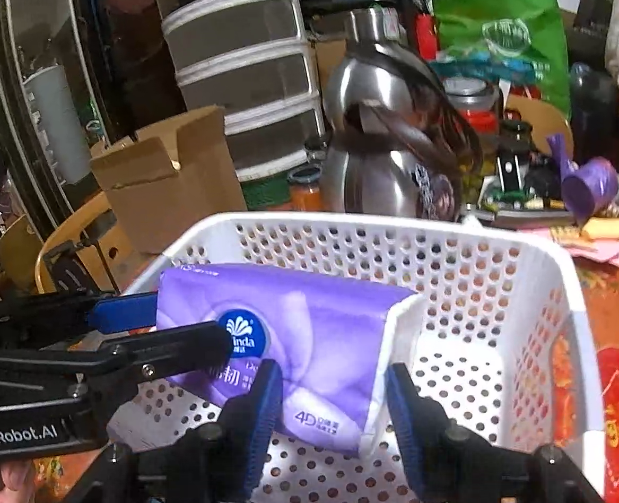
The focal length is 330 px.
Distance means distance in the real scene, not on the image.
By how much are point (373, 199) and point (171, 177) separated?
0.26 metres

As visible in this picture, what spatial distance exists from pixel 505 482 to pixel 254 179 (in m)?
0.53

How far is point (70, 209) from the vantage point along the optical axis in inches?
28.10

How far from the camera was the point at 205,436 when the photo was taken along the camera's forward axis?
70 millimetres

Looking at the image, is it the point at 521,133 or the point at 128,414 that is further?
the point at 521,133

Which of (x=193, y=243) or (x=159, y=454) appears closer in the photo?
(x=159, y=454)

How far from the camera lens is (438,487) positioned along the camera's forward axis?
0.06 m

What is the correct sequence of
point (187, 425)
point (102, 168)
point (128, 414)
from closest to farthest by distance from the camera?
1. point (128, 414)
2. point (187, 425)
3. point (102, 168)

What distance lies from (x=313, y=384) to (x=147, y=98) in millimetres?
1088

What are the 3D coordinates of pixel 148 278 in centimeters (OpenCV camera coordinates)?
(-12.9, 1.9, 23.7)

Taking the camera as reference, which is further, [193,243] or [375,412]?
[193,243]

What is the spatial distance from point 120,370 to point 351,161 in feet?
0.91

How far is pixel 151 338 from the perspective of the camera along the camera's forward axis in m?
0.11

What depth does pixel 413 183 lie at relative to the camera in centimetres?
29.2

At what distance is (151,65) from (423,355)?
1.13 metres

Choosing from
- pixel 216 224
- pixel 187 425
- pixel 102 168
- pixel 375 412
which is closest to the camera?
pixel 375 412

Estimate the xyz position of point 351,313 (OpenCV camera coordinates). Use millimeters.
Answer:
(14, 20, 106)

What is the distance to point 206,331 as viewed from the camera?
127mm

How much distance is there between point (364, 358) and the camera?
101 mm

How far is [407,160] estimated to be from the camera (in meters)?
0.29

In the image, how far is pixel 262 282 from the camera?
13.1 centimetres

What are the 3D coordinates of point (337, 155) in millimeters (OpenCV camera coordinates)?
(29, -102, 335)
